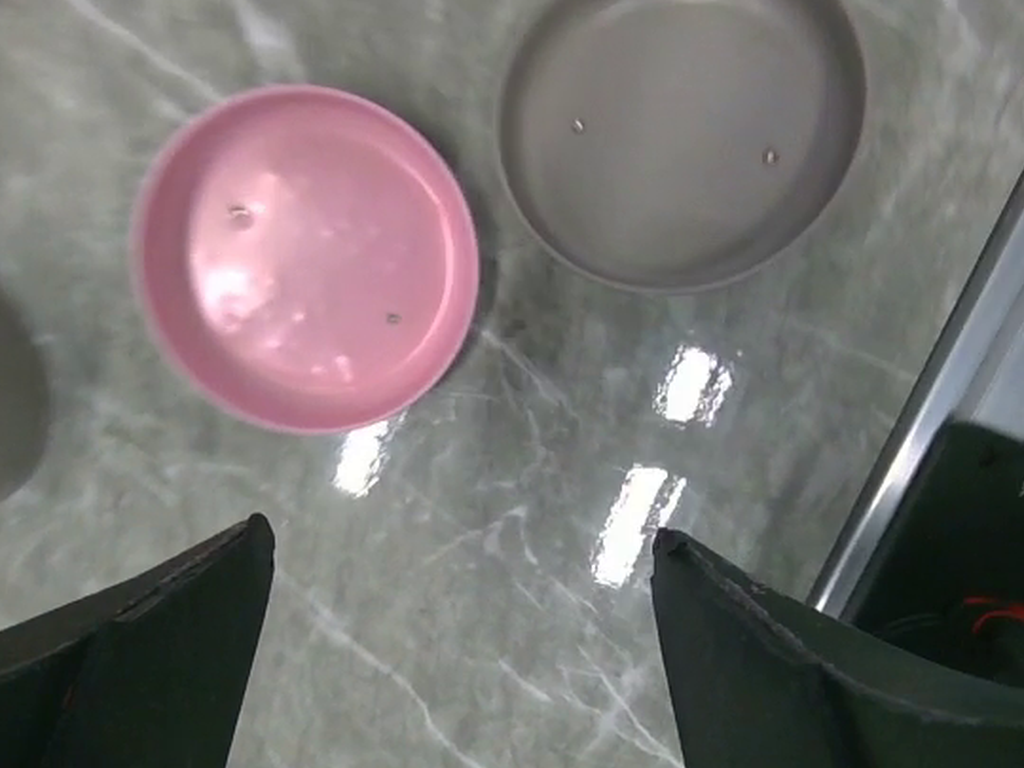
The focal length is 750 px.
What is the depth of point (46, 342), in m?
0.291
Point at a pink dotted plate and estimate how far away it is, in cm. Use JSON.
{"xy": [306, 234], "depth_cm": 26.3}
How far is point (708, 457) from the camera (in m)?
0.281
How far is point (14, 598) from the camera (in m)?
0.318
